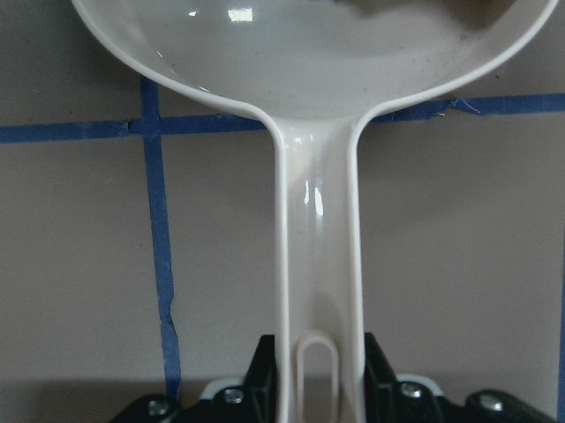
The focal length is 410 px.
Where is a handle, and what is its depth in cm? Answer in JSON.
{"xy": [319, 248], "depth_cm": 14.8}
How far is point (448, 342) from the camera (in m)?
0.244
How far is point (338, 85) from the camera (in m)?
0.209
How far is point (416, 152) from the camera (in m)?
0.232
